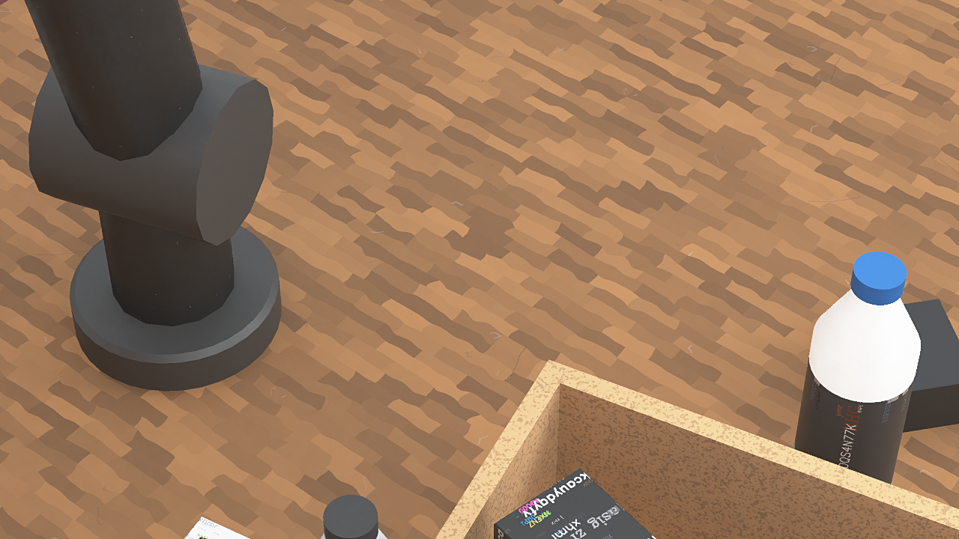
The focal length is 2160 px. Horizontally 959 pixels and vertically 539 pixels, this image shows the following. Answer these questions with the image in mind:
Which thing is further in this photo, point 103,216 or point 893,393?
point 103,216

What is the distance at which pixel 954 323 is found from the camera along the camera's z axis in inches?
57.21

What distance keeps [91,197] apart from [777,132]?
0.532 m

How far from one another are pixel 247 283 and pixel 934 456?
0.460 meters

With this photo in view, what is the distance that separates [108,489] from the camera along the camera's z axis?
1353mm

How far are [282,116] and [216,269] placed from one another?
0.238 meters

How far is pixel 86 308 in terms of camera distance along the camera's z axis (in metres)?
1.414

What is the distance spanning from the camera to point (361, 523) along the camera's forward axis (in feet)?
3.870

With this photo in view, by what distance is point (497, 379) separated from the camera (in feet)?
4.651

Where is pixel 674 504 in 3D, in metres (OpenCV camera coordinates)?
(0.116, 0.139, 1.281)

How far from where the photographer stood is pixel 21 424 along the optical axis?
139.1 cm

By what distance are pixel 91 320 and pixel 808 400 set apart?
467mm

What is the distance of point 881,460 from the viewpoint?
1.297 metres

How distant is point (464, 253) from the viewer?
1499 mm

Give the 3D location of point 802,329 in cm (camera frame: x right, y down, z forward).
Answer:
(21.6, 4.0, 144.9)

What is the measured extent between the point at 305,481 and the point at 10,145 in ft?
1.279

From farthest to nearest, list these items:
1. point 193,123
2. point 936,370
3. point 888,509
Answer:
point 936,370 > point 193,123 > point 888,509

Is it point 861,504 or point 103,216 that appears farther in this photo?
point 103,216

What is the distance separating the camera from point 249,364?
1.420 metres

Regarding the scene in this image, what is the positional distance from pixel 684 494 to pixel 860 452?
0.359 ft

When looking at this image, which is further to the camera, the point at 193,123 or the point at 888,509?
the point at 193,123

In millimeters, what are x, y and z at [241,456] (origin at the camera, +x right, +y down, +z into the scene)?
(-151, 119, 1372)

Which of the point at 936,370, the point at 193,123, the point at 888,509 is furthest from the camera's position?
the point at 936,370
